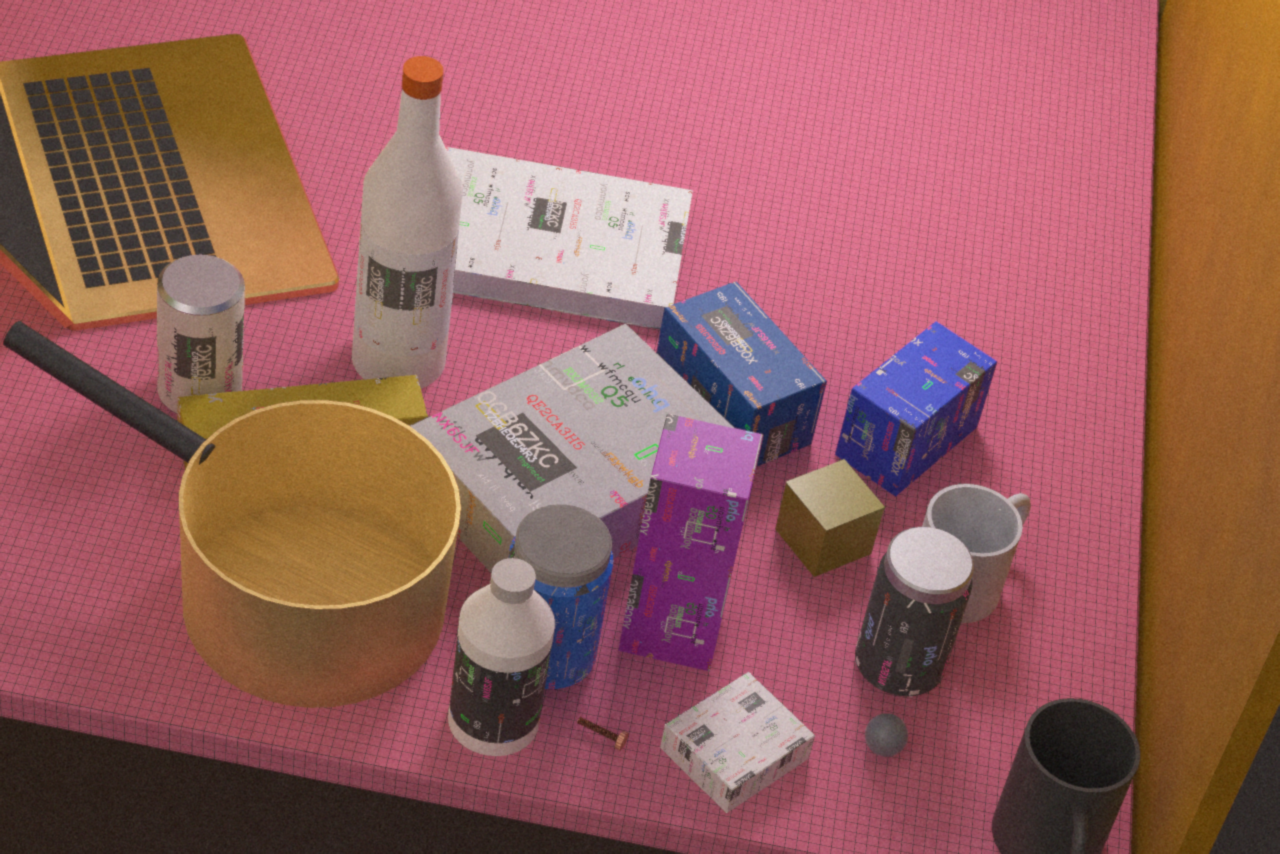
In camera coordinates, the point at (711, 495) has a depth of one hundred ninety centimetres.
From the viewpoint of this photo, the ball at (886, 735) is one hundred ninety-eight centimetres away.
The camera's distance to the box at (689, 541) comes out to one hundred ninety-four centimetres.
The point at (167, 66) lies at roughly two hundred forty-two centimetres from the camera.
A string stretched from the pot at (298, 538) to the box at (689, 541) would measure thirty-two centimetres.
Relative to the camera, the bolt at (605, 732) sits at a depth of one hundred ninety-eight centimetres.
